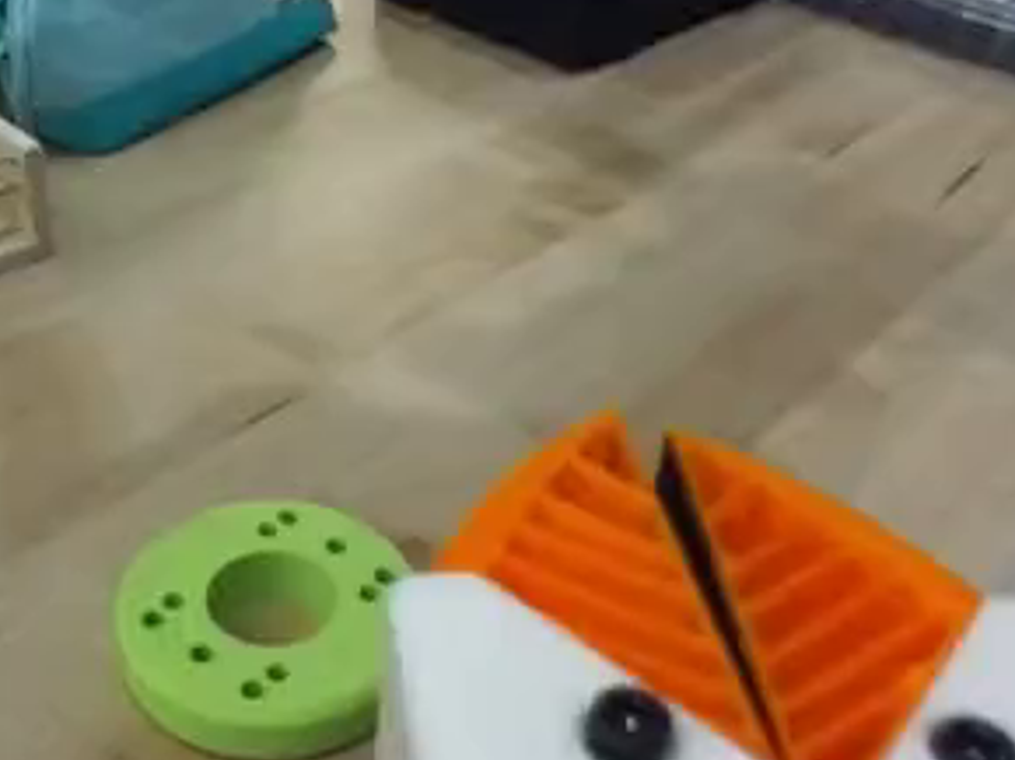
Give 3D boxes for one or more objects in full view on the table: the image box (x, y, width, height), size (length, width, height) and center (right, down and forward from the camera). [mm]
green disc with holes: [112, 501, 294, 259], [85, 77, 21], [-72, 73, 362] mm

